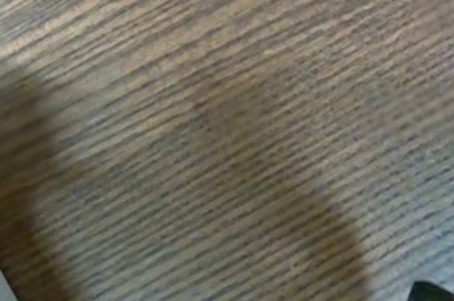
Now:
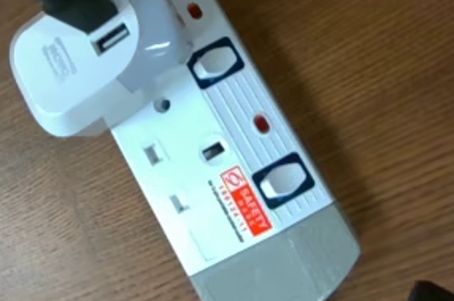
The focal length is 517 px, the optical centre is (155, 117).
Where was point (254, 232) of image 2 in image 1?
out of view
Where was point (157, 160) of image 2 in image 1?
out of view
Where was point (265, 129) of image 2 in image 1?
out of view
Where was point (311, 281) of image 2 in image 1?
out of view
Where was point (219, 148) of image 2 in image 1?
out of view
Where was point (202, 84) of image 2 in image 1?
out of view
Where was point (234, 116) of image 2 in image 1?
out of view
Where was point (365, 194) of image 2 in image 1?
out of view
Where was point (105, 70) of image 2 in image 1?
out of view
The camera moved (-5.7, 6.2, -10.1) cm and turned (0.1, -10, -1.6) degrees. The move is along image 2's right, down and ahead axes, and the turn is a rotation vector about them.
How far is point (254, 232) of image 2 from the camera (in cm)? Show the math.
Same point in image 1: out of view, so can't triangulate
Depth ~ 20.2 cm
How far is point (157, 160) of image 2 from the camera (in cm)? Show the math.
Same point in image 1: out of view, so can't triangulate
Depth ~ 21.6 cm
